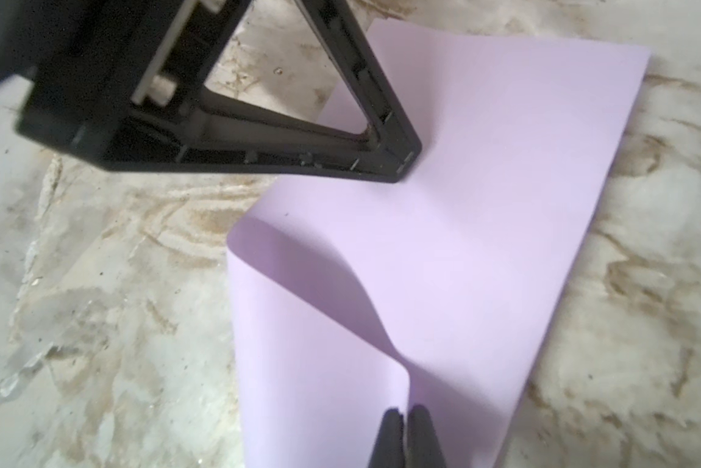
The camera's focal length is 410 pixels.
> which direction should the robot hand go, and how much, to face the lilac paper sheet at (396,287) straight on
Left 0.2 cm, up 1.2 cm.
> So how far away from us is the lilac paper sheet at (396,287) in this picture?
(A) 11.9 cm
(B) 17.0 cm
(A) 11.9 cm
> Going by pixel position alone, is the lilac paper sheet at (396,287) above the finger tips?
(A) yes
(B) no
(A) yes
